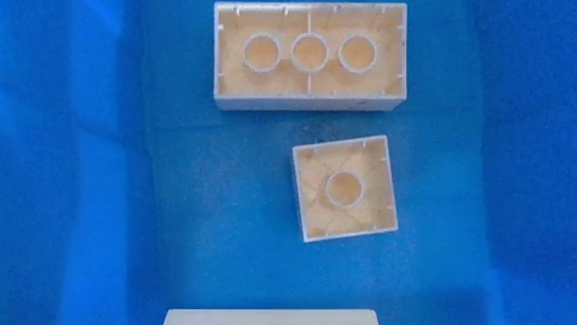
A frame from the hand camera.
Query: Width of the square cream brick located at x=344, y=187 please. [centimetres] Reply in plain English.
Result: I'd put it at 3.2 centimeters.
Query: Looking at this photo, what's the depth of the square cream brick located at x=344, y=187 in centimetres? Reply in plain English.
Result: It's 16.0 centimeters away.
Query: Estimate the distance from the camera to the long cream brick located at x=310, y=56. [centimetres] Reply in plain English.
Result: Its depth is about 16.0 centimeters.
